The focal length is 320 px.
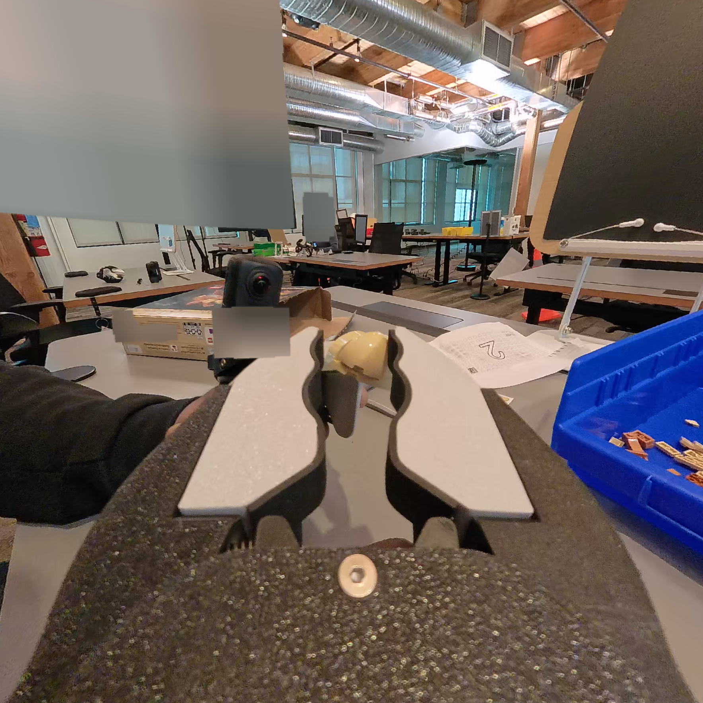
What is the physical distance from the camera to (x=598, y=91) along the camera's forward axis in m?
0.484

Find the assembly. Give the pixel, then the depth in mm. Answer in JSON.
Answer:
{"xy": [361, 354], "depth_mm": 140}

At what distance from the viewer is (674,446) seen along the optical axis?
28.8 cm

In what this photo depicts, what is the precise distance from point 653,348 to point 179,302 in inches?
27.13

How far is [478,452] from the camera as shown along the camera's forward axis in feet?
0.242

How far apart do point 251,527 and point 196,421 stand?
3.2cm

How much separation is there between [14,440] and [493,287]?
5290 mm

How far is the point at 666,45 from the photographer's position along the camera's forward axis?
0.428 meters

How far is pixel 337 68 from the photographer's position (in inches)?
195.96

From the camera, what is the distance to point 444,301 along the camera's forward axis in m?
4.195

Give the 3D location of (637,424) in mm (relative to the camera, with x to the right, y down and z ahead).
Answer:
(287, 73, 314)

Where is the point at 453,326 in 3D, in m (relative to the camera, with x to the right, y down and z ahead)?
(0.212, -0.052, 0.652)

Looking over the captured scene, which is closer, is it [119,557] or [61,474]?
[119,557]

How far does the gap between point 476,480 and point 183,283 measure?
2.123 meters

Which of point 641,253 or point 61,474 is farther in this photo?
point 641,253

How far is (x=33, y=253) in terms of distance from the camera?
2323 mm

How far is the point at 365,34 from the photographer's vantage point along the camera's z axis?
2.968 m

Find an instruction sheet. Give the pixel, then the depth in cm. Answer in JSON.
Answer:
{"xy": [491, 352], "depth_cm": 48.9}

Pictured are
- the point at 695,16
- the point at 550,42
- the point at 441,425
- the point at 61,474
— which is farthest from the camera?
the point at 550,42
